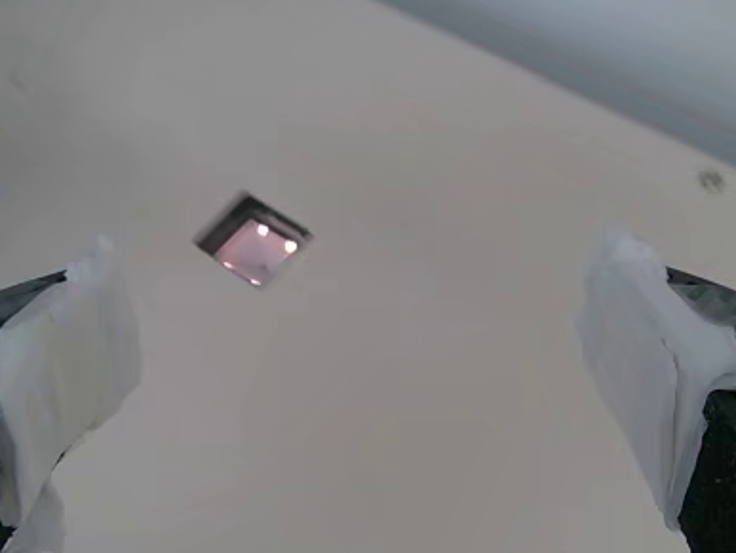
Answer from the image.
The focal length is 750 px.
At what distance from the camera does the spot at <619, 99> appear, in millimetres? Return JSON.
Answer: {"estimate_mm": 564}
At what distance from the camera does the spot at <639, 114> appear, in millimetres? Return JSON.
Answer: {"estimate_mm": 562}
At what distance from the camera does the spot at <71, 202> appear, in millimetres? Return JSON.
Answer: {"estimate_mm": 530}
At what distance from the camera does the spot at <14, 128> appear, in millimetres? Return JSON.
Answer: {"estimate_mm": 571}
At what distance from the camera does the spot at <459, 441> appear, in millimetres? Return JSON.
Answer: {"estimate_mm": 414}
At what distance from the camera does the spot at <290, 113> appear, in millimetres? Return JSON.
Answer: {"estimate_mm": 550}
